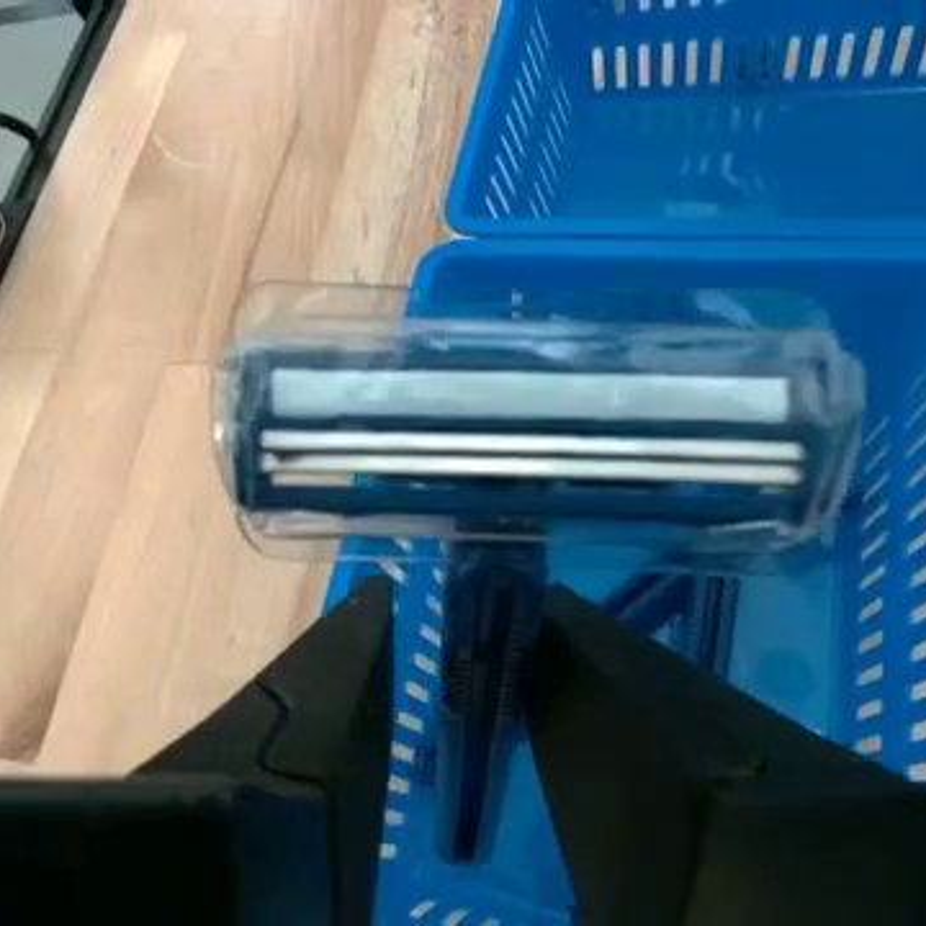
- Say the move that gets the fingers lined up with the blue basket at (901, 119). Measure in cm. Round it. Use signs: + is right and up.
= [+14, +7]
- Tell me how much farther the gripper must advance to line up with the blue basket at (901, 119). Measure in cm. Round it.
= 16
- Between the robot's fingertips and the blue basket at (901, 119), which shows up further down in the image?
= the robot's fingertips
